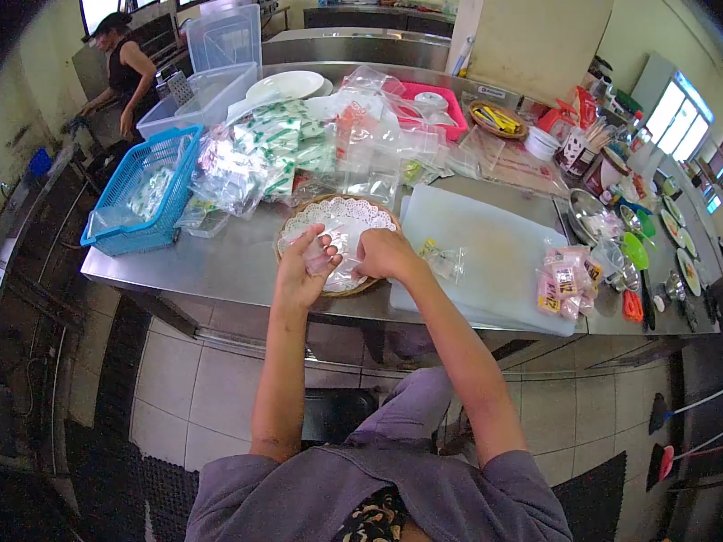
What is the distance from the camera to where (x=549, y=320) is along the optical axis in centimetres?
38.3

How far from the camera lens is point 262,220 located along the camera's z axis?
21.61 inches

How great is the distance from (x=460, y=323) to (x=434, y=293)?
4.8 cm

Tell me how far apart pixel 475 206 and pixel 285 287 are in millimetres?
365

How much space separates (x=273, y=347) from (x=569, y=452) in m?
1.60

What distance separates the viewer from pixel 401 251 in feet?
1.14

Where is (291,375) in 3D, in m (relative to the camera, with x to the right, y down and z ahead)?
(-0.092, 0.134, 0.337)

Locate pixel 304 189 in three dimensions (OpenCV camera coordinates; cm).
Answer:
(-10.9, -15.6, 51.4)

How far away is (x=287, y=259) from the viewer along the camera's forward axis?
34.7 centimetres

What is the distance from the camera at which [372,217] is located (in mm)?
482

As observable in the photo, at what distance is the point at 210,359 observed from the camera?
1153 mm

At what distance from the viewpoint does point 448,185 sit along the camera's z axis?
1.893ft

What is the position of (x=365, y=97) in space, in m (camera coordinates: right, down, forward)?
(0.006, -0.433, 0.600)

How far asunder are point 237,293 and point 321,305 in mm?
145

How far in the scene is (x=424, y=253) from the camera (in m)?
0.44

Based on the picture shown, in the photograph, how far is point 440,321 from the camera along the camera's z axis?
1.044 ft

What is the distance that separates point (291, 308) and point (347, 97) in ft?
1.75
